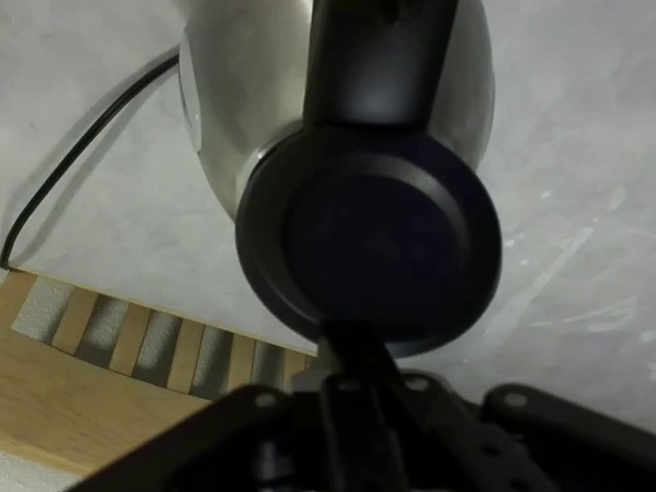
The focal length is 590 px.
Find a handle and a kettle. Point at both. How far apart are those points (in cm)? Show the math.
Handle: pixel (378, 41), depth ≈ 18.1 cm
Kettle: pixel (338, 87), depth ≈ 19.0 cm
Offset across the image ≈ 1.5 cm
Depth offset = 19.0 - 18.1 = 0.9 cm
Straight-line distance = √(offset across the image² + depth offset²) = √(1.5² + 0.9²) = 1.7 cm
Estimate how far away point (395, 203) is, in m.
0.180
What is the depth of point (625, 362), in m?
0.614
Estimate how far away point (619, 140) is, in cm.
43.9
